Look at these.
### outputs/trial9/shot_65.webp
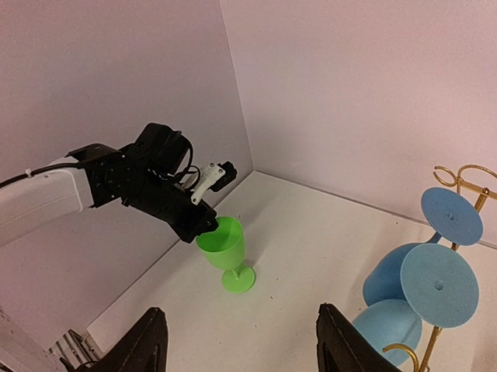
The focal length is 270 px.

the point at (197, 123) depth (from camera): 66.3 centimetres
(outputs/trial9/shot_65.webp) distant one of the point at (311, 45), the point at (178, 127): the point at (178, 127)
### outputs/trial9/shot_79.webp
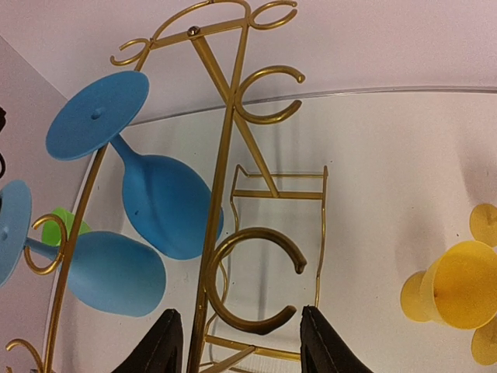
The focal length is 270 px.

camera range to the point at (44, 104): 55.9 centimetres
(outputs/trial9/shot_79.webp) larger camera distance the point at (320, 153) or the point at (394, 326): the point at (320, 153)
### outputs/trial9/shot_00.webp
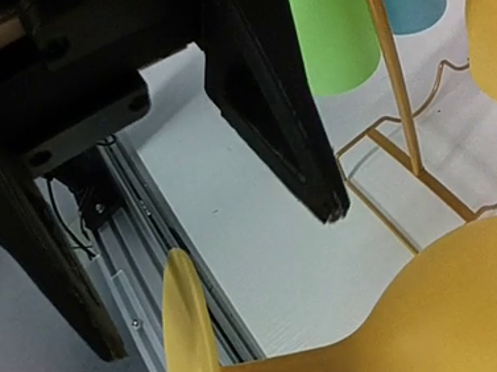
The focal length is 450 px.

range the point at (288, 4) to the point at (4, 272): 74.8 centimetres
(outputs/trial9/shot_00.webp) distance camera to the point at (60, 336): 56.6 centimetres
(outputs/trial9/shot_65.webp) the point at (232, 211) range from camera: 77.1 centimetres
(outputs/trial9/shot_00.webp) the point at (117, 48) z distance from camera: 13.6 centimetres
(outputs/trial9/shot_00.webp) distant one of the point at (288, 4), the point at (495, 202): the point at (495, 202)
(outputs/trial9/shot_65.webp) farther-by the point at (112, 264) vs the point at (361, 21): 12.0 centimetres
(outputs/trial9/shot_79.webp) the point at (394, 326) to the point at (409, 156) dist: 28.0 centimetres
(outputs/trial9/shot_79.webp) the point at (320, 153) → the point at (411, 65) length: 27.6 centimetres
